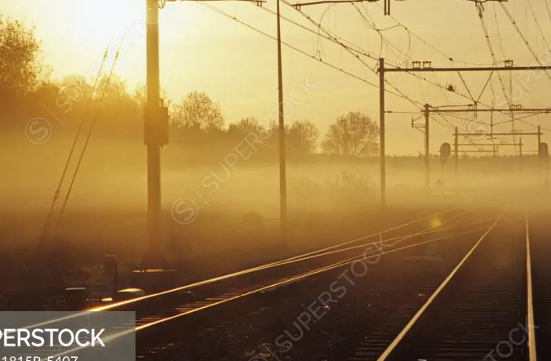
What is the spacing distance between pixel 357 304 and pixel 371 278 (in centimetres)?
494

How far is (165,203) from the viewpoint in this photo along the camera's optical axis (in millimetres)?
70860

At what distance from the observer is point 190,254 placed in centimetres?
3397

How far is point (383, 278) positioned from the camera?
23928 millimetres

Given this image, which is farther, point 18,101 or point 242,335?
point 18,101

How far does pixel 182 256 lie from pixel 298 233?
14.6m

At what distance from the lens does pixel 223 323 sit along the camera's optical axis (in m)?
16.4

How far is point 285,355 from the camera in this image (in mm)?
13190

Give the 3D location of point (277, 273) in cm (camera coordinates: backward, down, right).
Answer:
(-2546, 250, 7)

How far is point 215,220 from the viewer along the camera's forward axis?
179ft

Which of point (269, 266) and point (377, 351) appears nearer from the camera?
point (377, 351)

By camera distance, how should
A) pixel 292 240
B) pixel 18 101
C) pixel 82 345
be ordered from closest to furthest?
pixel 82 345 → pixel 292 240 → pixel 18 101

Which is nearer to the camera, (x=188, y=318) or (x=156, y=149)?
(x=188, y=318)

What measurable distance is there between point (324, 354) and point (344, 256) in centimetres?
1782

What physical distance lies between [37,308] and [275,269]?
8833mm

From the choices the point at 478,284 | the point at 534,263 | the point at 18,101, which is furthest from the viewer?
the point at 18,101

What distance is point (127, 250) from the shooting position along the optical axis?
34.9 meters

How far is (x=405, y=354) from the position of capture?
513 inches

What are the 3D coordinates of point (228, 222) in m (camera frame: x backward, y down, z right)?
(-53.72, 2.38, -2.63)

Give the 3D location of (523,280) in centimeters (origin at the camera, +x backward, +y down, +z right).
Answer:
(-2247, 241, 597)

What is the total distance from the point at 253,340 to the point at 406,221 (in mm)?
43542

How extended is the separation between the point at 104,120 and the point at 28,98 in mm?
13577

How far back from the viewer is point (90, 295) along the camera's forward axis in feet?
65.1
